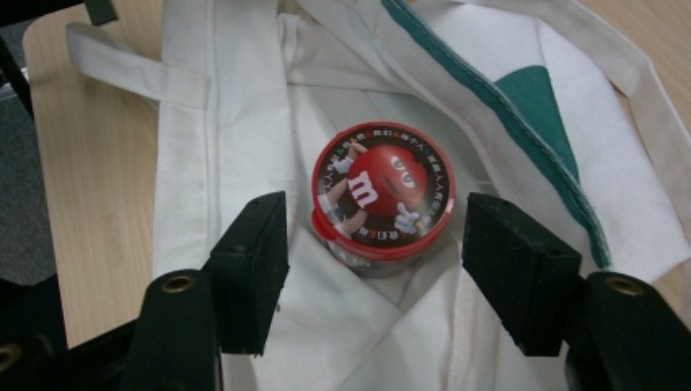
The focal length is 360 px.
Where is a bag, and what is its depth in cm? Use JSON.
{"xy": [277, 72], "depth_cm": 24.4}
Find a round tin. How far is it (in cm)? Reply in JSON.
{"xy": [382, 175], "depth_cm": 15.7}
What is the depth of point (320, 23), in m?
0.239
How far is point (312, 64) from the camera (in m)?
0.261
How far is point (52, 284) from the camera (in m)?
0.295
